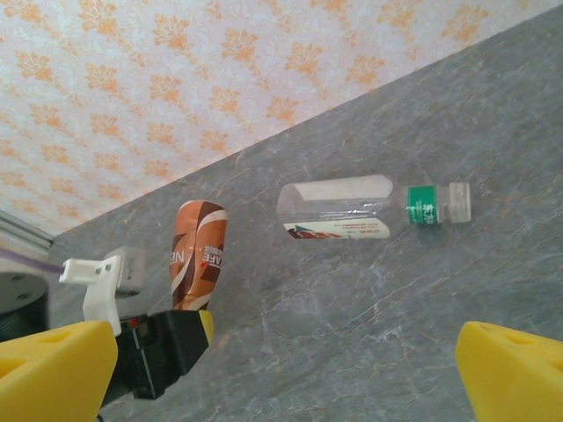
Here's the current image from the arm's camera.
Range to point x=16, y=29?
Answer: 468 mm
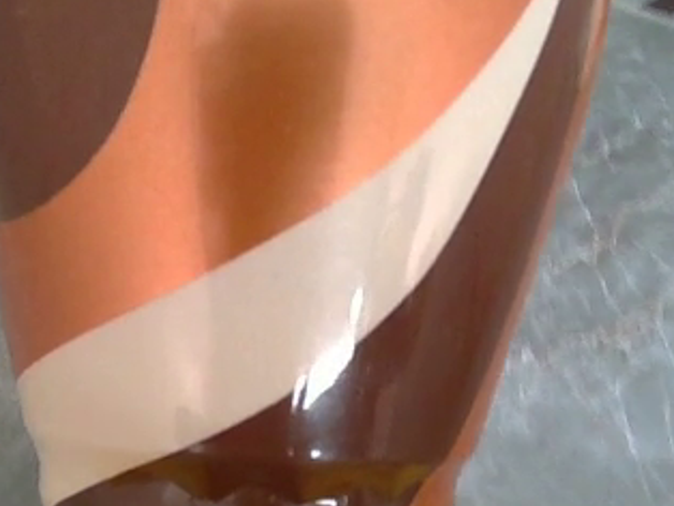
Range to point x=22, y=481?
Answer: 141 mm
